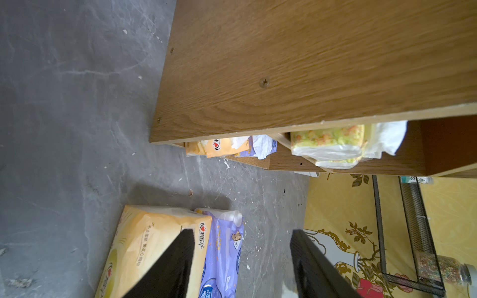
Question: The arm must reach the lavender plastic-wrapped tissue pack located at <222, 257>, starting from the pale yellow pack located at <149, 227>; which direction across the image is that, left or right?
Options: left | right
Answer: right

Question: Asked which side of the lavender plastic-wrapped tissue pack located at <222, 257> the pale yellow pack located at <149, 227> is on, which answer would be a lie, right or left?
Options: right | left
Answer: right

